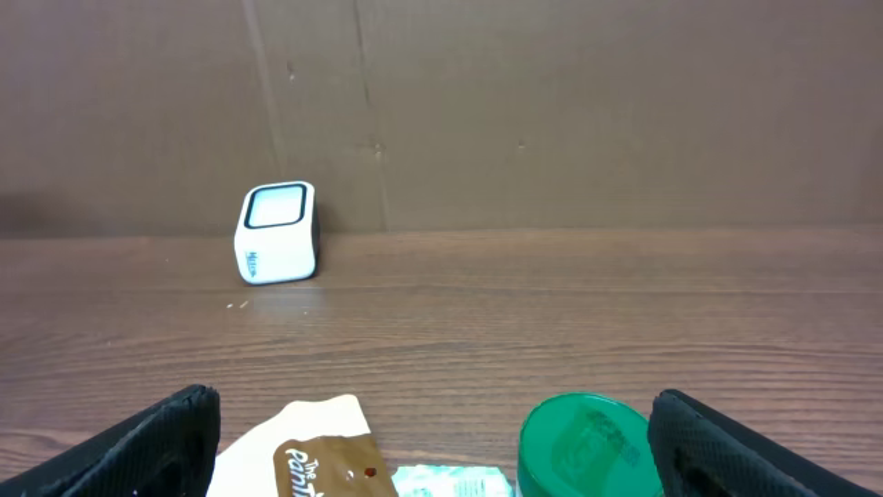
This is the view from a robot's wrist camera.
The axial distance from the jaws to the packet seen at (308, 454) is 12.0 cm.
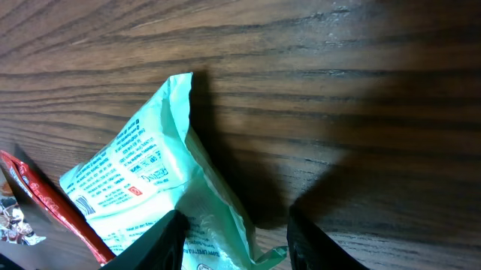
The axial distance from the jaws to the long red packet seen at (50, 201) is 8.4 cm.
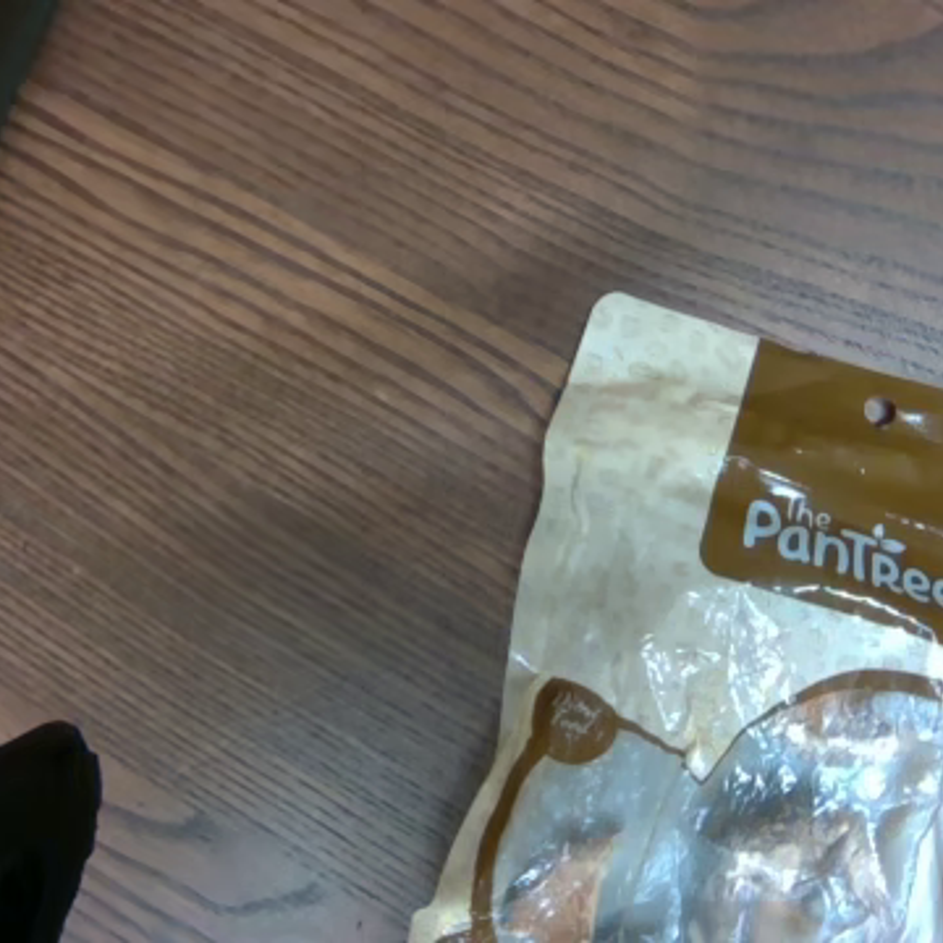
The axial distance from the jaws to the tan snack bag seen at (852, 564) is 9.8 cm.
